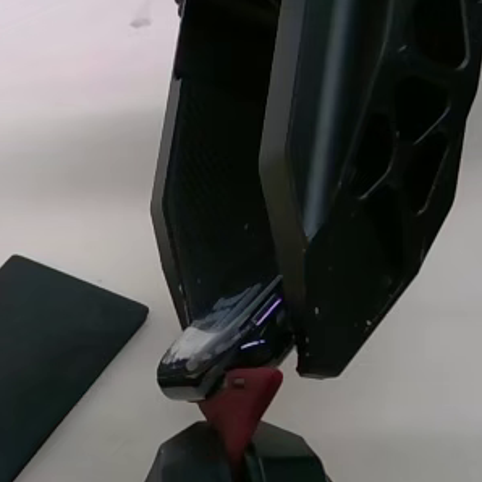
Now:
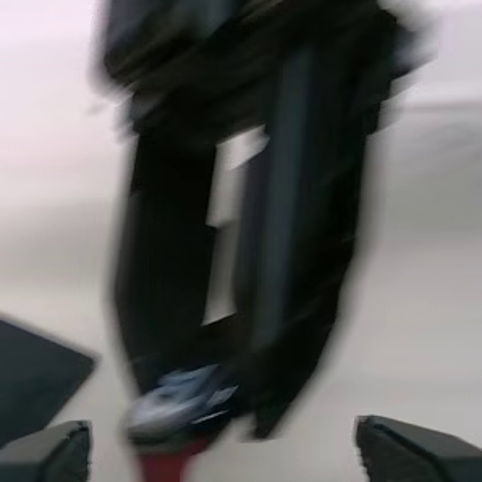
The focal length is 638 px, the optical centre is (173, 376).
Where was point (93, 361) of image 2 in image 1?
[146, 309]
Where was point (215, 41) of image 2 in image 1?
out of view
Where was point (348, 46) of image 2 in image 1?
out of view
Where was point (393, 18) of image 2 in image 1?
out of view
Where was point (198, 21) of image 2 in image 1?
out of view
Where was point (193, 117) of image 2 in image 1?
out of view
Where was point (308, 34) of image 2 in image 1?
out of view
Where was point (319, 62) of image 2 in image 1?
out of view
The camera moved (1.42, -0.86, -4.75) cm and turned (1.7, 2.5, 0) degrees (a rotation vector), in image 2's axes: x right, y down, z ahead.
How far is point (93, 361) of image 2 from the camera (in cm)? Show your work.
In image 1: (146, 309)
Lens distortion: small
Without the rotation = (146, 309) rotated by (-1.7, -2.5, 0) degrees = (118, 328)
Shift in y = 328 - 361 = -33 px
Pixels from centre = 328 - 376 = -48 px
Depth = (focal length · move down - pixels from centre · move ahead) / shift = (638 · (-0.86) - (-48) · (-4.75)) / (-33) = (-548.68 - 228) / (-33) = -776.68 / (-33) = 23.5 cm
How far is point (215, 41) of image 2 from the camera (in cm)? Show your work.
In image 1: out of view, so can't triangulate
Depth by eye ≈ 10.7 cm
